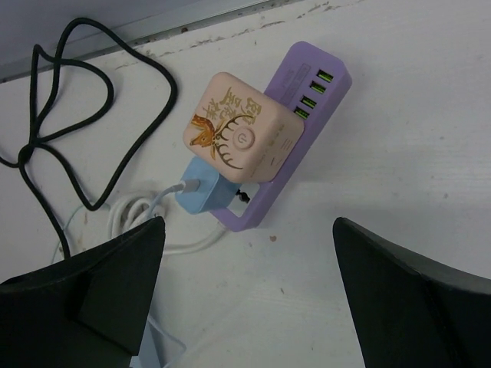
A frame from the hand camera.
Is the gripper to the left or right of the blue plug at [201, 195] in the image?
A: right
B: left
A: right
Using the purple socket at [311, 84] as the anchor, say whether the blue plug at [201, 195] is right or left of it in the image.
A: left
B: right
A: left
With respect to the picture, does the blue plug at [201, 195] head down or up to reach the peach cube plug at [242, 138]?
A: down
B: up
B: up
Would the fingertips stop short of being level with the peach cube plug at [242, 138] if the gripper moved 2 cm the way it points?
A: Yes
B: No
A: Yes
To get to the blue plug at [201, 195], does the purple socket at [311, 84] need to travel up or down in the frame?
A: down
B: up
A: down
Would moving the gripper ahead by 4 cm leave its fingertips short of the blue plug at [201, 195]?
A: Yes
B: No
A: Yes
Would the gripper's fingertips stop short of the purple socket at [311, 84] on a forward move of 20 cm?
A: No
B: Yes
A: No
